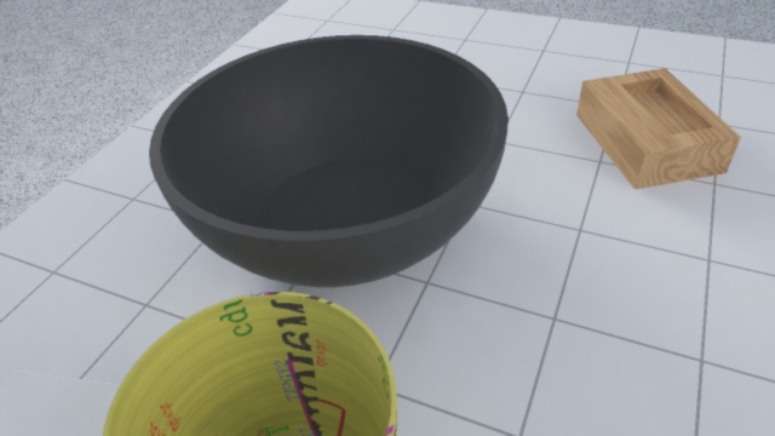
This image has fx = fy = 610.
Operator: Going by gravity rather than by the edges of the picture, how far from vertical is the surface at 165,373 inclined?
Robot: 3 deg
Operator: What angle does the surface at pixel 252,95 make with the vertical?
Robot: 17 deg
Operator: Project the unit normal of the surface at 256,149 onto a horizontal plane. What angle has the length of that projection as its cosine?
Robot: 37 deg
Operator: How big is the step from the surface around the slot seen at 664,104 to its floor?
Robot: 0.8 centimetres
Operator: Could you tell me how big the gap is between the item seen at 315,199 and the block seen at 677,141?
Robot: 8.0 centimetres
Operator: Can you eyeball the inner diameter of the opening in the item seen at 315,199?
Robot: 14.5 centimetres
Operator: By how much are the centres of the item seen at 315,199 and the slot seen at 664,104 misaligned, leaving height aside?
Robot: 18.3 centimetres
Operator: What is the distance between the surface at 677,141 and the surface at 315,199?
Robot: 18.5 centimetres
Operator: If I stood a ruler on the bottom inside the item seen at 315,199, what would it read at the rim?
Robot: 5.7 centimetres
